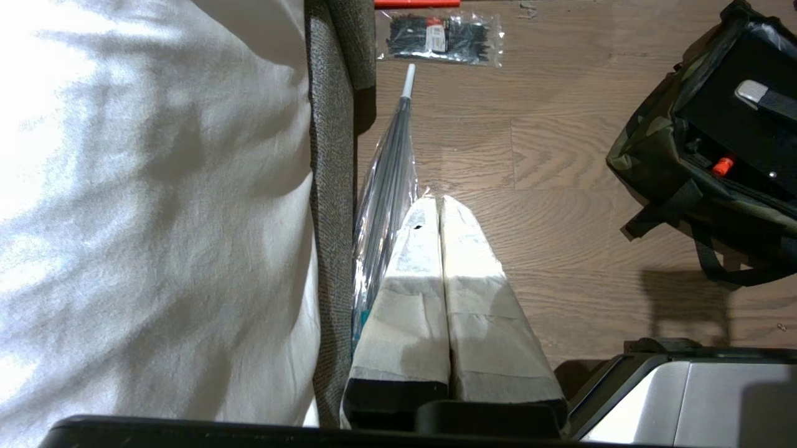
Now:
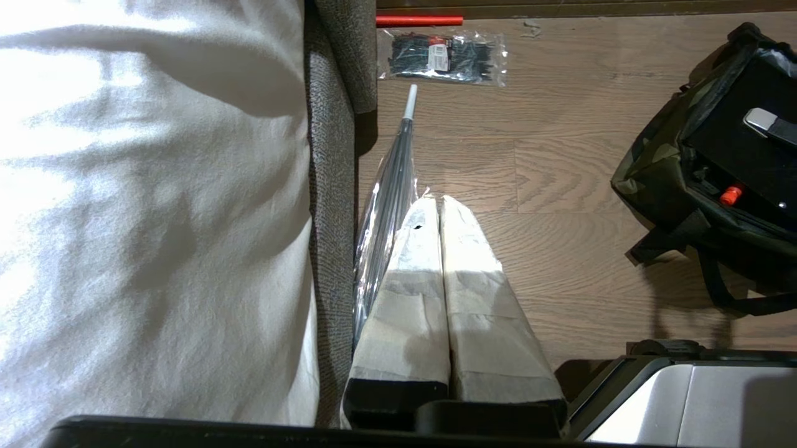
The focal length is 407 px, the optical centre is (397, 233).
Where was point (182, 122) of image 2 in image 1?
[192, 33]
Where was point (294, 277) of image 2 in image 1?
[296, 220]
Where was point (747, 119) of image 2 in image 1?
[738, 92]
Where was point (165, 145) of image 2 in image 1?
[177, 50]
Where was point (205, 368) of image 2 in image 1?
[213, 274]
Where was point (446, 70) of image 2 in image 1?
[443, 50]
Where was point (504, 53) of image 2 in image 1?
[501, 34]
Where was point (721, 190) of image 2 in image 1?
[714, 161]
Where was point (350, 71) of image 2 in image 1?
[350, 41]
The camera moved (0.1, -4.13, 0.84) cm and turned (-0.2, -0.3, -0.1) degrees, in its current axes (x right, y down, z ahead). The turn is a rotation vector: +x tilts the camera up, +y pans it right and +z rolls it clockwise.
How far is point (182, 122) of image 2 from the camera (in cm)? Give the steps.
Same point in image 1: (192, 33)
Lens distortion: small
Without the rotation = (192, 33) rotated by (0.2, 0.3, 0.1) degrees = (195, 31)
Disparity in y = 31 - 122 = -91 px
Pixels from centre = 31 - 233 = -202 px
Depth = (focal length · move down - pixels from centre · move ahead) / disparity = (407 · (-4.13) - (-202) · 0.84) / (-91) = (-1680.91 - (-169.68)) / (-91) = -1511.23 / (-91) = 16.6 cm
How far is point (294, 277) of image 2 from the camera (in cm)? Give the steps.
Same point in image 1: (296, 220)
Lens distortion: small
Without the rotation = (296, 220) rotated by (0.2, 0.3, 0.1) degrees = (298, 218)
Disparity in y = 218 - 277 = -59 px
Pixels from centre = 218 - 233 = -15 px
Depth = (focal length · move down - pixels from centre · move ahead) / disparity = (407 · (-4.13) - (-15) · 0.84) / (-59) = (-1680.91 - (-12.6)) / (-59) = -1668.31 / (-59) = 28.3 cm
